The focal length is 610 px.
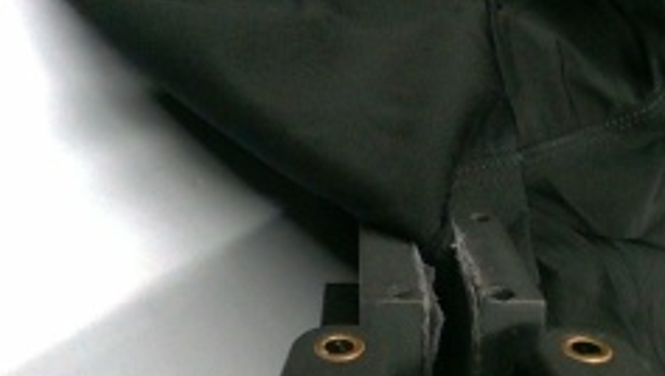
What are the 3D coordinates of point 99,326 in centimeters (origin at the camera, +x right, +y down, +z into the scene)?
(-4.1, 2.5, 11.0)

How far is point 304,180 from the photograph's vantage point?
0.104 metres

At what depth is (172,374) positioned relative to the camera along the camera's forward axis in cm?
11.1

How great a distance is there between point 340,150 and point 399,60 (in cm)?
4.7

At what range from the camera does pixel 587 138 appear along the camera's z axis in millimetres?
168

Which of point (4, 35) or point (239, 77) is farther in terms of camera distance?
point (4, 35)

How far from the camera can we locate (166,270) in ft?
0.401

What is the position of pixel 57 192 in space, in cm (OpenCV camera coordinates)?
(-5.4, 0.1, 12.3)

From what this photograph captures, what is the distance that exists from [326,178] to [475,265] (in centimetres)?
2.9

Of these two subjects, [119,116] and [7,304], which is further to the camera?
[119,116]

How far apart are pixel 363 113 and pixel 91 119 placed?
60mm

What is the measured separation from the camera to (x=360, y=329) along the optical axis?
74mm

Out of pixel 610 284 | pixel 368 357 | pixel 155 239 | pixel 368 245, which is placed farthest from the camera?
pixel 610 284

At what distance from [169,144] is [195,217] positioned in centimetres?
1.9

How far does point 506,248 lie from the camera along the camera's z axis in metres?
0.091

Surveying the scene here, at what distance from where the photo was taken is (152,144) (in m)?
0.137

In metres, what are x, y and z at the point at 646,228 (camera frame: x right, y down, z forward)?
(0.089, 0.011, 0.166)

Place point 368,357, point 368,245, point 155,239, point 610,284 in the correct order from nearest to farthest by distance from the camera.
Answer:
point 368,357
point 368,245
point 155,239
point 610,284

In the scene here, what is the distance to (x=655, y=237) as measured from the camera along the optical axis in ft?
0.549

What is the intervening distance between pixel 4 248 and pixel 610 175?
14.9 cm

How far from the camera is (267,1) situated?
0.475ft

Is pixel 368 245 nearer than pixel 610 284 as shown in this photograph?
Yes

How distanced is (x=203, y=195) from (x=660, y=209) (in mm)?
127
